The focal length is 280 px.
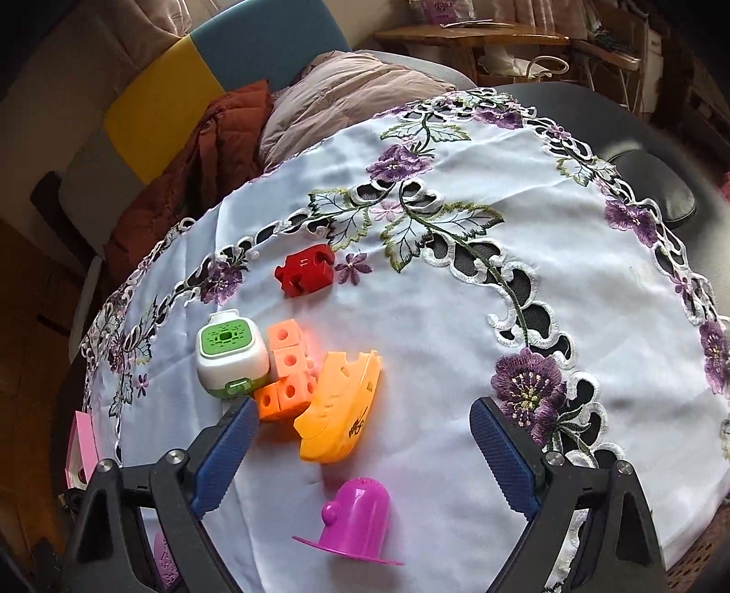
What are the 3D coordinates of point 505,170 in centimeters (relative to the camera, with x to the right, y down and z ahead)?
(12.6, -13.2, 19.9)

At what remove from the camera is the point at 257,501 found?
0.152 m

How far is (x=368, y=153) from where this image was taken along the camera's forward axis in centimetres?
26.1

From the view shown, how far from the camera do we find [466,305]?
6.58 inches

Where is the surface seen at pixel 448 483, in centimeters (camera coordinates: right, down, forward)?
(4.6, 8.8, 12.7)

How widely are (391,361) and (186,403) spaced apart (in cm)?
18.4

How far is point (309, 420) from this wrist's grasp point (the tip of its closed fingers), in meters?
0.038

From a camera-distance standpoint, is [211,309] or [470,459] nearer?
[470,459]

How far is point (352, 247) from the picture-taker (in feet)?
0.707

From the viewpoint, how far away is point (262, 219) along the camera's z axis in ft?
0.890

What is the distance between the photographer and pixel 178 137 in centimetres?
55.2

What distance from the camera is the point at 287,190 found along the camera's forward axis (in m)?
0.278

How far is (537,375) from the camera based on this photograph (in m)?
0.134

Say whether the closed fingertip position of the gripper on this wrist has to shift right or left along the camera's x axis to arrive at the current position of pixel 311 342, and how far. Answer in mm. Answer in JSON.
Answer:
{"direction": "left", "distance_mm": 37}

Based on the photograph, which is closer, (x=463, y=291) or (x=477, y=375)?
(x=477, y=375)

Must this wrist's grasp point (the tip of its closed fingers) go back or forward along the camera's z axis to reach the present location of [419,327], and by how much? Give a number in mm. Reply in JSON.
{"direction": "forward", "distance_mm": 43}

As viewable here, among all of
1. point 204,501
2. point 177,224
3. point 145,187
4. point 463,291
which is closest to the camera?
point 204,501

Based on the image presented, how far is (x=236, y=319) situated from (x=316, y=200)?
0.137 metres

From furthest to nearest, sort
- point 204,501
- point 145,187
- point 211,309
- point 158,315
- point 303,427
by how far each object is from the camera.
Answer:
point 145,187 > point 158,315 > point 211,309 > point 303,427 > point 204,501

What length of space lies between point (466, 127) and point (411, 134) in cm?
6.3

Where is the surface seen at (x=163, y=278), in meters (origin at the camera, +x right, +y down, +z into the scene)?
(-0.264, -0.053, 0.299)

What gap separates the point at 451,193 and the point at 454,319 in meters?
0.111

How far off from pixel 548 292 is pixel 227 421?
18.6cm

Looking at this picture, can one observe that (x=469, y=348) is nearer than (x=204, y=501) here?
No

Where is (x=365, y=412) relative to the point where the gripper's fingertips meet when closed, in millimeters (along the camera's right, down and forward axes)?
(0, 16, 23)

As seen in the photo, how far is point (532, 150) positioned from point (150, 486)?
34.2 centimetres

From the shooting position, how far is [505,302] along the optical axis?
15.9 cm
